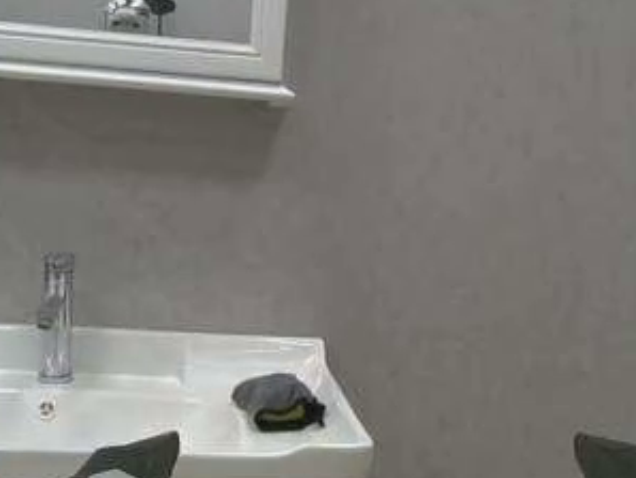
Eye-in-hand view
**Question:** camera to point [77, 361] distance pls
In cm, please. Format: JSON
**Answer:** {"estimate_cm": 125.4}

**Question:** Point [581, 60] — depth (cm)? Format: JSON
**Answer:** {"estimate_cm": 134.2}

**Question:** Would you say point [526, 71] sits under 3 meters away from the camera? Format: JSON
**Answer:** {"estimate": true}

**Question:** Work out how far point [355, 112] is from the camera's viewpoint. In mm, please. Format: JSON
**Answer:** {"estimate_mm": 1303}

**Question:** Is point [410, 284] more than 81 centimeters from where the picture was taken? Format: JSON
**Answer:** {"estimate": true}

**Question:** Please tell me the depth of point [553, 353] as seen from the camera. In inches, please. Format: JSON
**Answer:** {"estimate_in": 54.0}

